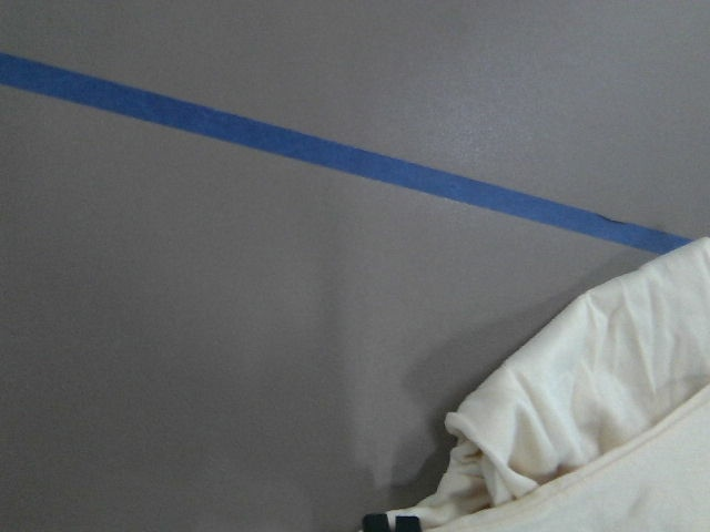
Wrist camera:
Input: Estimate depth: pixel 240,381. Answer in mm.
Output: 159 millimeters.
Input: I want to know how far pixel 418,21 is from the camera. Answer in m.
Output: 0.199 meters.
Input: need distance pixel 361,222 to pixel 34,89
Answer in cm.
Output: 10.9 centimeters.
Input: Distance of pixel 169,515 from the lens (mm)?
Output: 147 millimeters.
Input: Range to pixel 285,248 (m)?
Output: 0.170 meters.
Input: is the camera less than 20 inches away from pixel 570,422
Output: Yes.
